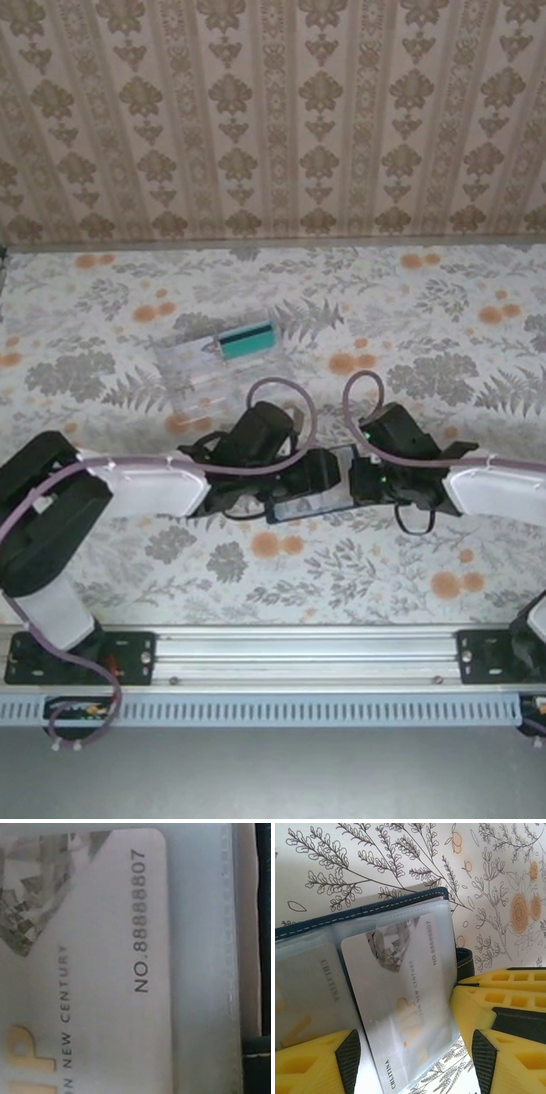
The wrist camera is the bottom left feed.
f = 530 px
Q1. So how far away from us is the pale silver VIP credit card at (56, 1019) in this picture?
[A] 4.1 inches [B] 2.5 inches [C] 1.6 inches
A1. A

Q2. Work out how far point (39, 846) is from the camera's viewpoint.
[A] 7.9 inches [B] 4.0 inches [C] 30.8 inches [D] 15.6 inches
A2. B

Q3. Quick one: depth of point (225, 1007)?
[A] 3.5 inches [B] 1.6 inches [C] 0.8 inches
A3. A

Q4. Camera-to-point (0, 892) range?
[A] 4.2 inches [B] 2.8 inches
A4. A

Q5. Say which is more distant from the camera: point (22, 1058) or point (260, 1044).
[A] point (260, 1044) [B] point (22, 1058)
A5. B

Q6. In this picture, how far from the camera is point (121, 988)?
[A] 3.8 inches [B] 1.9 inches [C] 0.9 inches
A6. A

